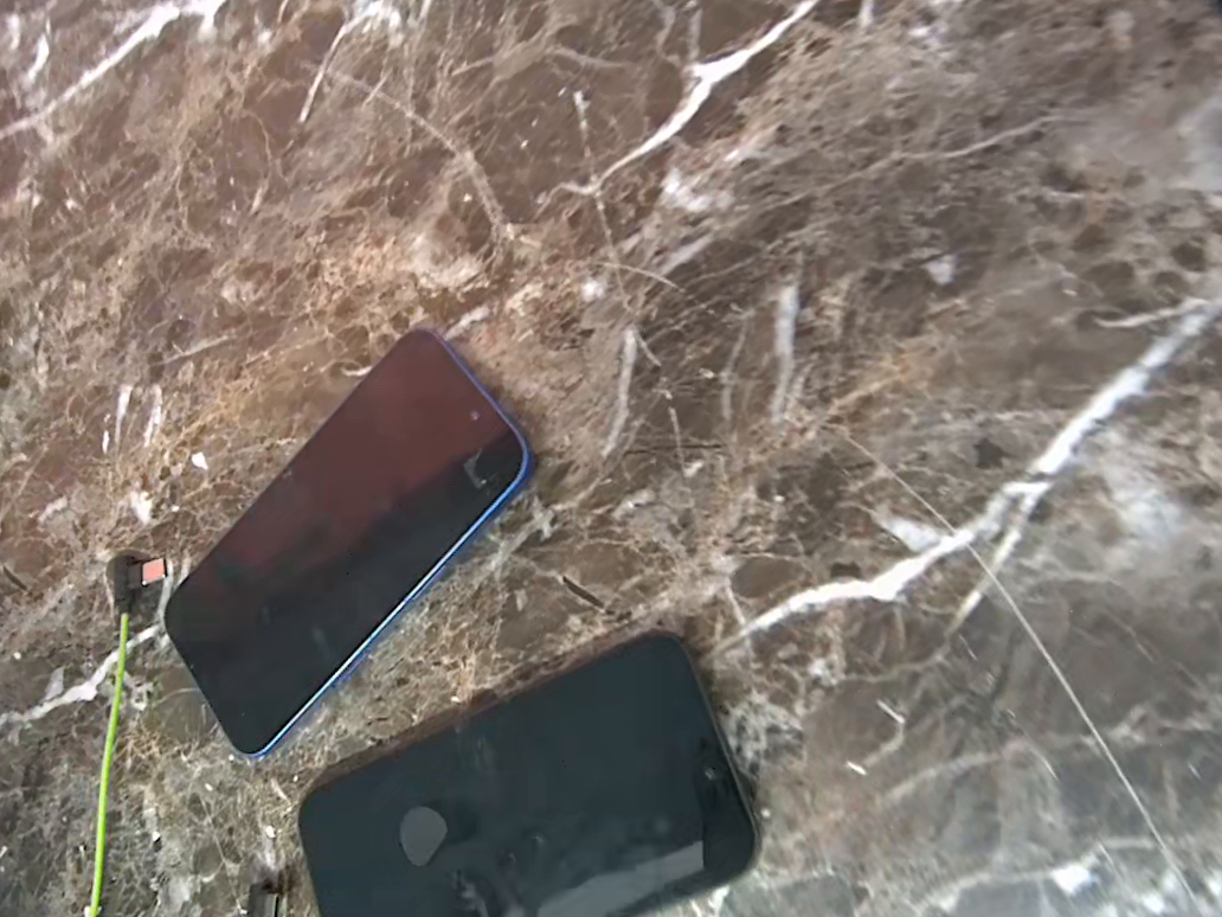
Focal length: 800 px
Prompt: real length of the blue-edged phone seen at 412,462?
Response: 14.6 cm

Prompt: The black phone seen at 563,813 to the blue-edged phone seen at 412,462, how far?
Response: 12.0 cm

